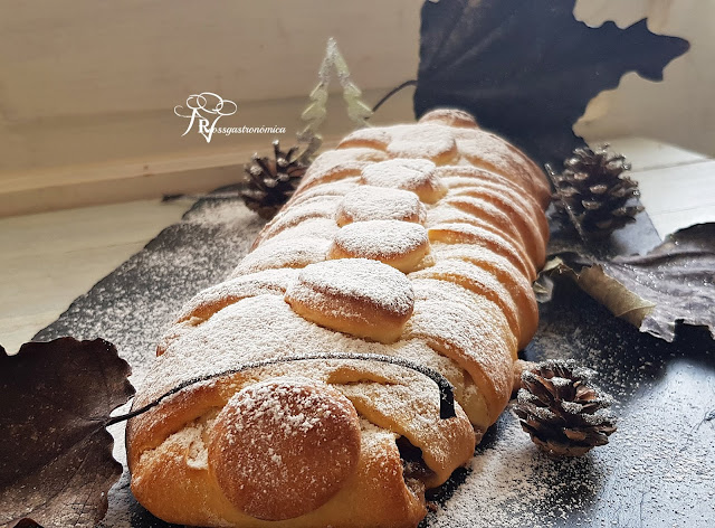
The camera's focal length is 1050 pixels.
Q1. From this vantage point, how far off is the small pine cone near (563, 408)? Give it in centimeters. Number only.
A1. 38.9

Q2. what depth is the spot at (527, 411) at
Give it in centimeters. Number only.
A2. 39.4

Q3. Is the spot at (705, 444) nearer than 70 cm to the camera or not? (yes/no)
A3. yes

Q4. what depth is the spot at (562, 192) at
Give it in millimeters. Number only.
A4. 574

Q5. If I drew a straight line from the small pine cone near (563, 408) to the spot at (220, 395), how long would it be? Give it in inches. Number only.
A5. 5.0

